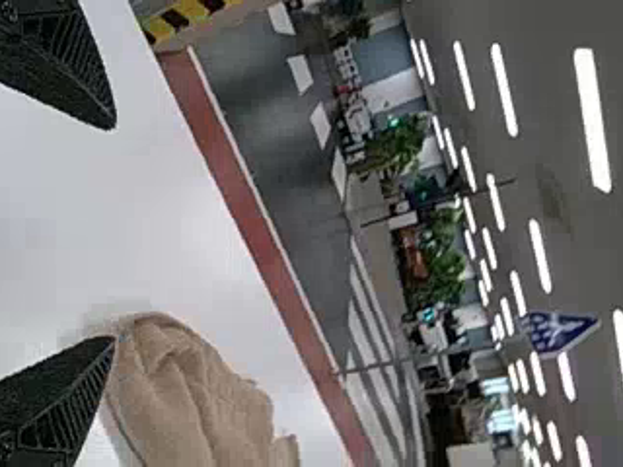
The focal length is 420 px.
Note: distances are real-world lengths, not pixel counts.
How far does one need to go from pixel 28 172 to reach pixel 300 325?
3013 mm

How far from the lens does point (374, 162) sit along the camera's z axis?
28.449ft

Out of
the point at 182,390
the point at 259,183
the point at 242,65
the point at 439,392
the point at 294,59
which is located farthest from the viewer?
the point at 439,392

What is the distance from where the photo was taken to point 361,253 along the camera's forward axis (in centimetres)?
675.3

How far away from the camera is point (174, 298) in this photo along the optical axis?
0.423 metres

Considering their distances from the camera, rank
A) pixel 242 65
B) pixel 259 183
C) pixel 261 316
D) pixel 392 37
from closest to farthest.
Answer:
pixel 261 316, pixel 259 183, pixel 242 65, pixel 392 37

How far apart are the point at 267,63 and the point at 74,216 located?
4898mm

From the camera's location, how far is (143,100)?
1.525ft

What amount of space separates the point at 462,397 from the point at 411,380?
5.326 feet

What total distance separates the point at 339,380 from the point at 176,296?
3.528 meters

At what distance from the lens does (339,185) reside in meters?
7.073

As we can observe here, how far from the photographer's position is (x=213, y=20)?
2.066 meters

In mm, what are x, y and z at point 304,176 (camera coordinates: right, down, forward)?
(-88, -657, 4840)

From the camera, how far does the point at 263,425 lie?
484 millimetres

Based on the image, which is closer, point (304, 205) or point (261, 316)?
point (261, 316)

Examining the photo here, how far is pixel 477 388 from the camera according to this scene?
28.643 ft

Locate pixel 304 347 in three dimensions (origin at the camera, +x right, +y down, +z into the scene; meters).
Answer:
(-0.057, 0.846, 3.137)

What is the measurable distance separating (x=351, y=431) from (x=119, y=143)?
367.7 cm

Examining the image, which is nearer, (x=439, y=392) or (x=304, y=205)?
(x=304, y=205)

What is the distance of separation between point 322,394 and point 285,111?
316.5 cm

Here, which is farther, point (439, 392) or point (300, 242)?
point (439, 392)

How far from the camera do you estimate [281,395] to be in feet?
1.932

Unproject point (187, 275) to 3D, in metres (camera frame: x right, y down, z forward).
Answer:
(-0.137, 0.046, 0.457)
